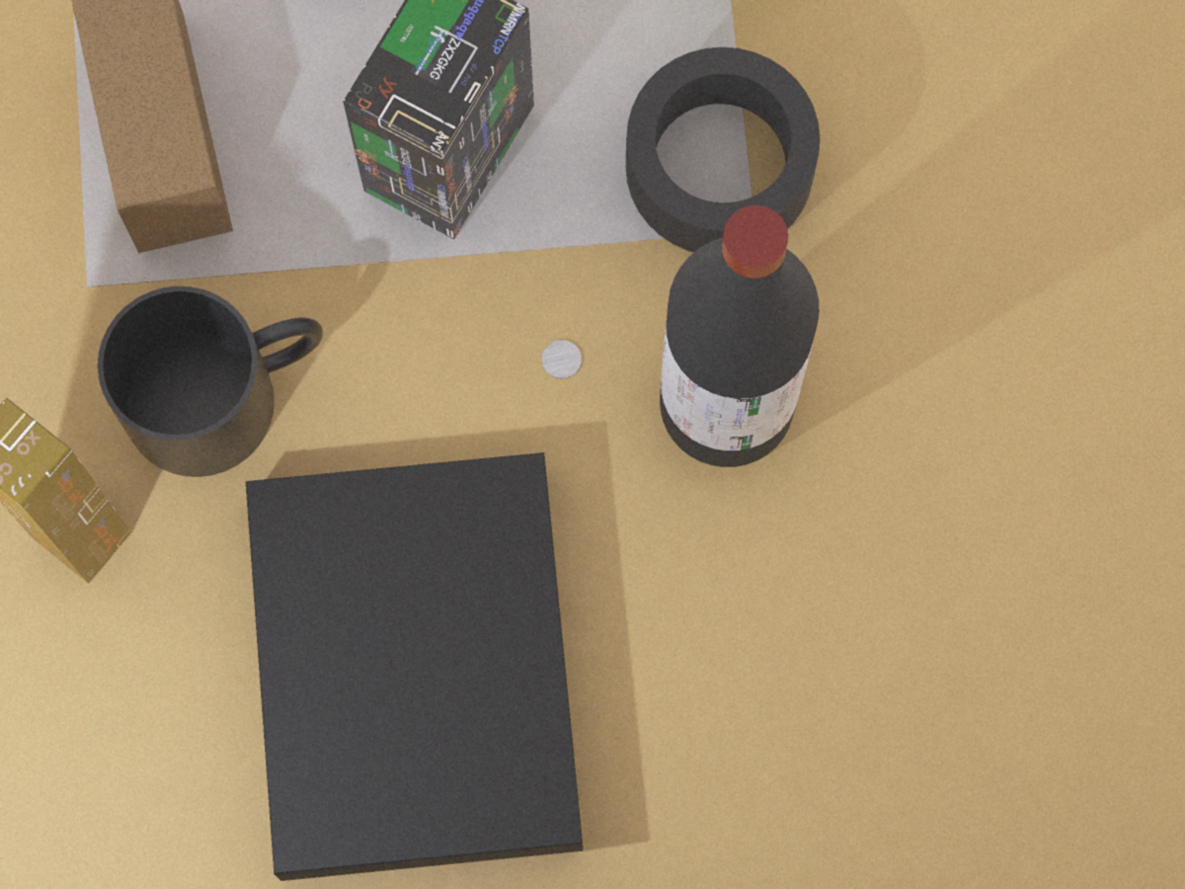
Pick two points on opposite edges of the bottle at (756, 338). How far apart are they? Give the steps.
Physical size ≈ 7.3 cm
Endpoints: (665, 325), (811, 346)
Size in pixels = √((811 - 665)² + (346 - 325)²) = 148 px
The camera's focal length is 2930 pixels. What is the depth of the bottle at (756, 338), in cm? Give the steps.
Depth = focal length × physical size / size in pixels = 2930 × 7.3 / 148 = 144.5 cm
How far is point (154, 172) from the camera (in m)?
1.593
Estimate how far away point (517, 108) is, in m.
1.648
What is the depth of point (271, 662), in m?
1.571
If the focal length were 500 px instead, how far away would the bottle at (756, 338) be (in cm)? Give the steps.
Depth = focal length × physical size / size in pixels = 500 × 7.3 / 148 = 24.7 cm
